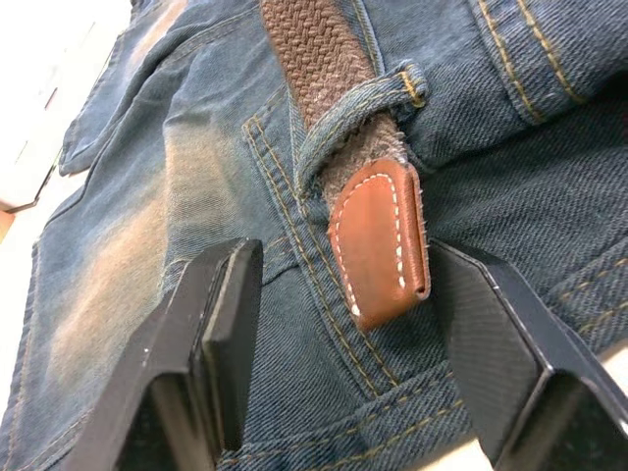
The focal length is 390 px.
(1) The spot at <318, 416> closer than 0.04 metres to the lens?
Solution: No.
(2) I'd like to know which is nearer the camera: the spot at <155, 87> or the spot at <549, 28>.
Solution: The spot at <549, 28>.
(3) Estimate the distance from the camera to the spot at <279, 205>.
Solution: 0.140 metres.
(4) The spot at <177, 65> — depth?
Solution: 0.237 metres.
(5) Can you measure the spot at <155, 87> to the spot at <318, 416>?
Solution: 0.226 metres.
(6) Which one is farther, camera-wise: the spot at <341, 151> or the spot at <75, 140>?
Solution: The spot at <75, 140>.
